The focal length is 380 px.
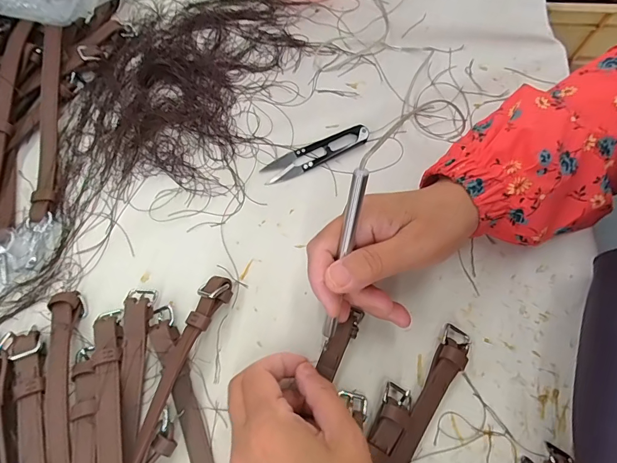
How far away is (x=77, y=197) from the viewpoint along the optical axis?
1.137 ft

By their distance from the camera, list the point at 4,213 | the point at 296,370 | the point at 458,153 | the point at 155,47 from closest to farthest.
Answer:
the point at 296,370, the point at 458,153, the point at 4,213, the point at 155,47

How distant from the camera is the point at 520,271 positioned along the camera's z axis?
30.6cm

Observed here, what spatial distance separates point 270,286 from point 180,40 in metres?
0.27

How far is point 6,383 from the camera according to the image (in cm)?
27.2

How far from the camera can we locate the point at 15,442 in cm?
25.9

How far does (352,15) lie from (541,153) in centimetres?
25.4

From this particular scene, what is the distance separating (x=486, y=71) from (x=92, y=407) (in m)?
0.44

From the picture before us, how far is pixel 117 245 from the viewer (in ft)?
1.08

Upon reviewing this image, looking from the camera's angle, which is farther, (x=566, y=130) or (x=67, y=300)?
(x=67, y=300)

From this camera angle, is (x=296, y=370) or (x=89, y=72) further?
(x=89, y=72)

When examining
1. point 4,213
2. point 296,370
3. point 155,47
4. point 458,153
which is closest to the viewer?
point 296,370

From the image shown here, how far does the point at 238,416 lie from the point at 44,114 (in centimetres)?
32.8

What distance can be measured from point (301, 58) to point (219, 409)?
334 millimetres

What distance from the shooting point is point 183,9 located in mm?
406

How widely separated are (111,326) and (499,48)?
43.8cm

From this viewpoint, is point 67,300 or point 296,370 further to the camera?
point 67,300

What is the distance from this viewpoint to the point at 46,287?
316 mm

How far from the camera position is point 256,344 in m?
0.30

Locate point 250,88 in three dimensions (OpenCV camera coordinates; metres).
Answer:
(-0.058, -0.144, 0.382)

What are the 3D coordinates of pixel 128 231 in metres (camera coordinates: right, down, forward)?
(-0.156, 0.000, 0.331)

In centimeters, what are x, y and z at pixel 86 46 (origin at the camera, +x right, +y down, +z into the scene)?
(-22.4, -18.7, 38.5)

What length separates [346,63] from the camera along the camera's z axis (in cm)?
38.8
